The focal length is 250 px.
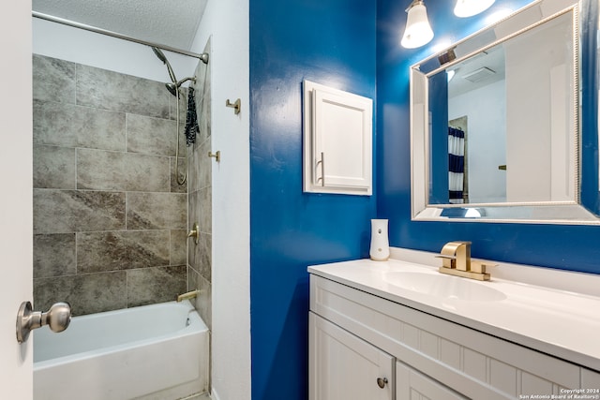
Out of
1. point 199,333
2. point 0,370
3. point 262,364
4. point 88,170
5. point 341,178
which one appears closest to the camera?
point 0,370

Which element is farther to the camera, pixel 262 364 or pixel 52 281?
pixel 52 281

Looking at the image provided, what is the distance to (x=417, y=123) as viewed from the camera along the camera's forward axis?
4.20 feet

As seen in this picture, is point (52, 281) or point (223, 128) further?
point (52, 281)

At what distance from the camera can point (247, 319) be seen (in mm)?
1119

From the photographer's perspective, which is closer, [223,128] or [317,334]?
[317,334]

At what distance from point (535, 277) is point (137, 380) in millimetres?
2007

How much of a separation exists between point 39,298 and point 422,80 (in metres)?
2.89

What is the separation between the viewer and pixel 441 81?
47.6 inches

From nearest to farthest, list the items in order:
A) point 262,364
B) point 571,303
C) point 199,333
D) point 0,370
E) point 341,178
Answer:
point 0,370 < point 571,303 < point 262,364 < point 341,178 < point 199,333

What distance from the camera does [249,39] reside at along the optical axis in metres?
1.11

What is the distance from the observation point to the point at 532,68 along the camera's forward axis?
3.01 ft

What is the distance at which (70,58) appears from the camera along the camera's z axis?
196cm

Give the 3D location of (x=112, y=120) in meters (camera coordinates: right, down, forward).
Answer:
(-1.53, -0.65, 2.08)

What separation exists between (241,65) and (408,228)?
1.15 meters

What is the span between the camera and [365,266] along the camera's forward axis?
1.21m

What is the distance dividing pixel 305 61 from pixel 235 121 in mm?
448

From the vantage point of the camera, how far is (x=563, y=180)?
2.74 ft

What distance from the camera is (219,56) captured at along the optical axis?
1.52m

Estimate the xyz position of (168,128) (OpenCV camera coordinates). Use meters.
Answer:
(-1.19, -0.64, 2.30)

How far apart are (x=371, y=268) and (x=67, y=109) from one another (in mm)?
2440

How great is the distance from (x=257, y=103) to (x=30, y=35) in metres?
0.72

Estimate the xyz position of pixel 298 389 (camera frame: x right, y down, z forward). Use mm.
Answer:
(-7, 883, 1188)
